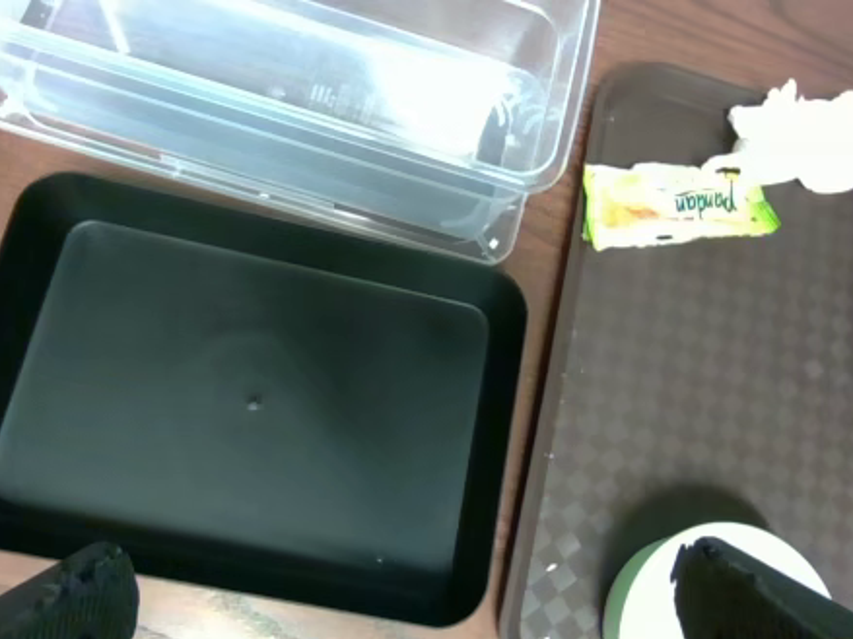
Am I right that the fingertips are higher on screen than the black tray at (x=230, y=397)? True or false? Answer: false
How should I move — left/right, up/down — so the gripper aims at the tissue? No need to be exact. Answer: 26 centimetres to the right, 2 centimetres up
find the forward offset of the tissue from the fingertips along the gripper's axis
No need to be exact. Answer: approximately 36 centimetres
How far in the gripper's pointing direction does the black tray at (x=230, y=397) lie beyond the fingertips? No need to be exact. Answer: approximately 23 centimetres
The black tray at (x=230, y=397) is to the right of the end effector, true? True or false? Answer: false
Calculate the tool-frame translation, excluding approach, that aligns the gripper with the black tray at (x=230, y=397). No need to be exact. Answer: 9 centimetres to the left, 10 centimetres down
